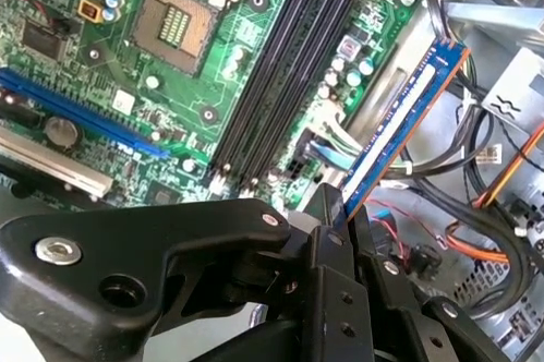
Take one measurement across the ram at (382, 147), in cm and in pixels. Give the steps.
Actual span ≈ 6.2 cm
Opposite edges: (344, 208), (452, 40)
Span in pixels = √((452 - 344)² + (208 - 40)²) = 200 px
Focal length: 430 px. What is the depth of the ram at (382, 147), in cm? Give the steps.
Depth = focal length × actual span / span in pixels = 430 × 6.2 / 200 = 13.3 cm
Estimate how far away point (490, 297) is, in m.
0.267
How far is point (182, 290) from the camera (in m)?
0.092
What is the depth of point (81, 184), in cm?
28.9
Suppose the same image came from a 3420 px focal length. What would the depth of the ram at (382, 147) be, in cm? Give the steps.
Depth = focal length × actual span / span in pixels = 3420 × 6.2 / 200 = 106.0 cm
